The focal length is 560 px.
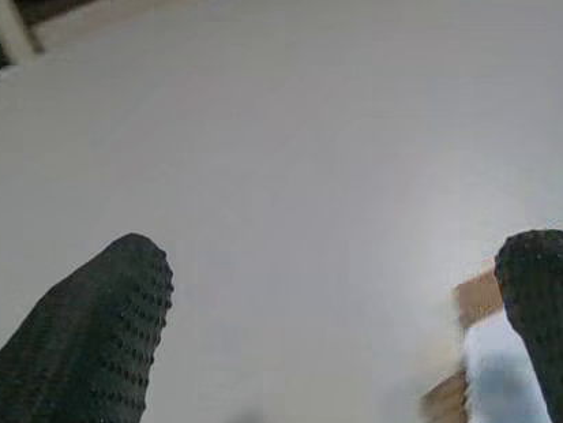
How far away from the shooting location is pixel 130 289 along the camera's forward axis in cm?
8.5

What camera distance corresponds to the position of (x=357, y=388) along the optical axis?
19.2cm

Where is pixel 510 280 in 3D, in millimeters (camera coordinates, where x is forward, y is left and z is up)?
(101, -42, -13)

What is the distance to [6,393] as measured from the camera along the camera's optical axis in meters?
0.061

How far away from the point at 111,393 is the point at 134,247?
0.027 m

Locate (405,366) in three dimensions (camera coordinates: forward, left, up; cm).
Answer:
(19.3, -4.4, -5.5)

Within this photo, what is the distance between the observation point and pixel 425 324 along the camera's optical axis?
20.5 centimetres

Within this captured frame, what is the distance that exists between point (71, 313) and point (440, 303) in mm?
167

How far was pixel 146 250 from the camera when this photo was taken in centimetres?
9.5

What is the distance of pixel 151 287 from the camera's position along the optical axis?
0.313 feet

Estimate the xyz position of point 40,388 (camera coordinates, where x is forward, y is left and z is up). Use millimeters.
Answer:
(61, 27, -20)

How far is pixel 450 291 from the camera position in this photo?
8.51 inches

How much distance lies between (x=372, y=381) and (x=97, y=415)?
0.452ft

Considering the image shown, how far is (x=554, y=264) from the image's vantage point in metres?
0.085

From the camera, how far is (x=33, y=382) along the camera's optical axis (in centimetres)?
6.2
